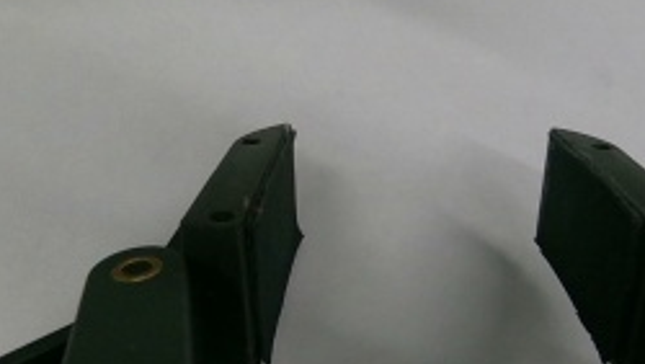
In camera coordinates, the surface at x=32, y=192 has a depth of 11 cm.
The surface at x=181, y=192 and the surface at x=207, y=83 are 3 cm apart.
Of the surface at x=579, y=99 and the surface at x=181, y=192, the one nearer the lens is the surface at x=181, y=192.
Of the two, the surface at x=9, y=27 and the surface at x=32, y=331, the one nearest the camera is the surface at x=32, y=331.
The distance between the lens and the surface at x=256, y=21 is 13 cm.
Measured from the camera, the surface at x=207, y=83 is 12 cm away.
Straight-line distance, the surface at x=256, y=21 to the surface at x=32, y=331: 8 cm.
